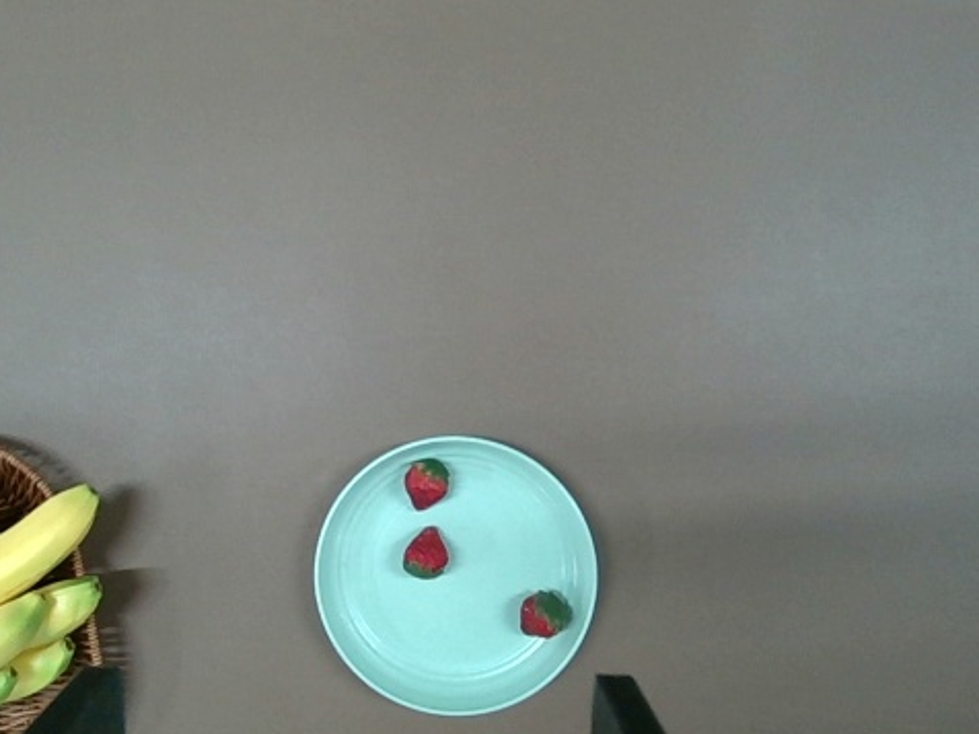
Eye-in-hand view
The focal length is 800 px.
Set the gripper width for the plate at pixel 441,646: how wide is it? Round it. Spell it out. Twenty centimetres
How far away does the plate at pixel 441,646 sit from the point where this was shot? Round it. Spell it out. Fifty-eight centimetres
Work out how far the plate at pixel 441,646 is from the small red strawberry at pixel 548,613. Round it. Spell it out. Eight centimetres
What's the distance from my viewpoint to the small red strawberry at pixel 548,613? Round it. Spell it out. Fifty-five centimetres
